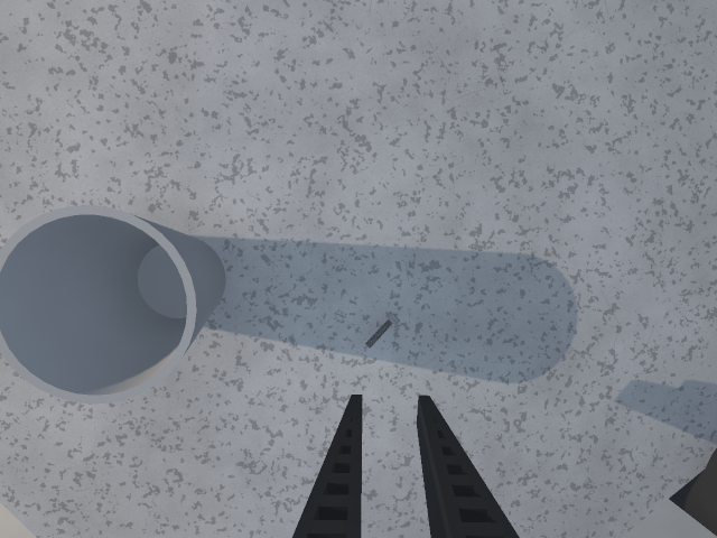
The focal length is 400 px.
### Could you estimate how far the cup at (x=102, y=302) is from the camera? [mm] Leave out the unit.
178

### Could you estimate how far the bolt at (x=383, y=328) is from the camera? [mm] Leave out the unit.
217

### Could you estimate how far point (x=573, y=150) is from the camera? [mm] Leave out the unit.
222

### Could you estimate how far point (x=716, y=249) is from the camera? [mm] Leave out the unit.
233

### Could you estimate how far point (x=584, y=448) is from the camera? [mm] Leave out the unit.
238

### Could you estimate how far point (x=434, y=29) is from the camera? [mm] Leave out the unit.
210

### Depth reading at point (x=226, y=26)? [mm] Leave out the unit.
202

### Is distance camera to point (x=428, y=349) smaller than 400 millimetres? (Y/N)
Y.

